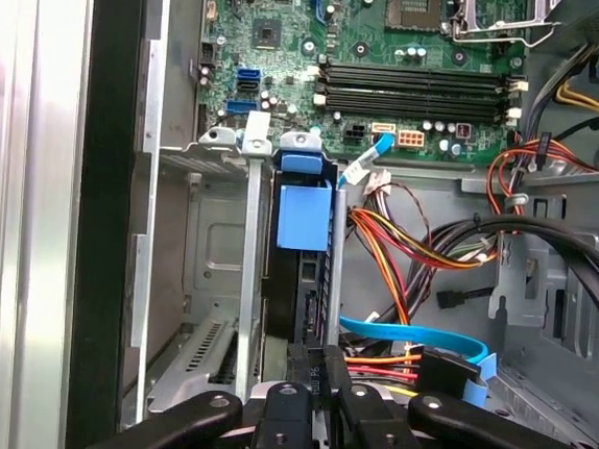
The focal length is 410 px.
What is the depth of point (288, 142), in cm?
16.8
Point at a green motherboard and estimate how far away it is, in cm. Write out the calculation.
Pixel: (272, 26)
Edges: (203, 44), (523, 58)
Size in pixels = √((523 − 203)² + (58 − 44)²) = 320 px
Actual size ≈ 23.9 cm
Distance from the camera = focal length × actual size ÷ size in pixels = 410 × 23.9 ÷ 320 = 30.6 cm
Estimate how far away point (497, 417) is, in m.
0.095
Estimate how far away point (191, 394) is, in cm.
19.1
